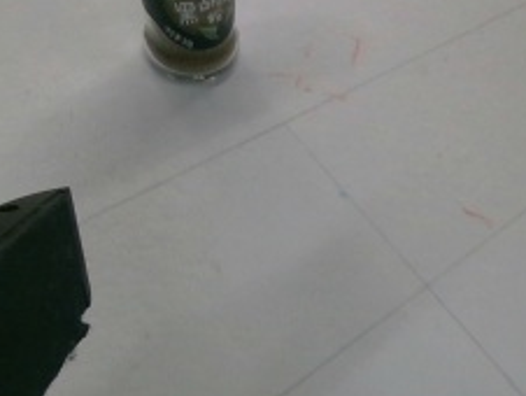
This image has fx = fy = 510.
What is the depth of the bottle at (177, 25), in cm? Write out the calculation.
Real span ≈ 3.7 cm
Edge pixels: (144, 28), (234, 22)
Apparent span = sqrt((234 - 144)^2 + (28 - 22)^2) = 90 px
Depth = focal length * real span / apparent span = 510 * 3.7 / 90 = 21.0 cm
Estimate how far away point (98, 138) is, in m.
0.20
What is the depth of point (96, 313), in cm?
17.1
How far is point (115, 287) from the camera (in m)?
0.18
